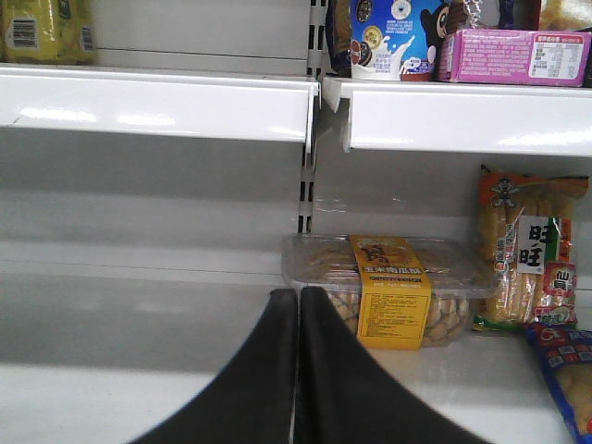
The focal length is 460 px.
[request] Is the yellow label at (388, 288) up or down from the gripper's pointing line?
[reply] It's down.
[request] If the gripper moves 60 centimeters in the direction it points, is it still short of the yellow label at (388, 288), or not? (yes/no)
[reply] no
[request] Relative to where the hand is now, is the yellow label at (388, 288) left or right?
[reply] Hmm, right.
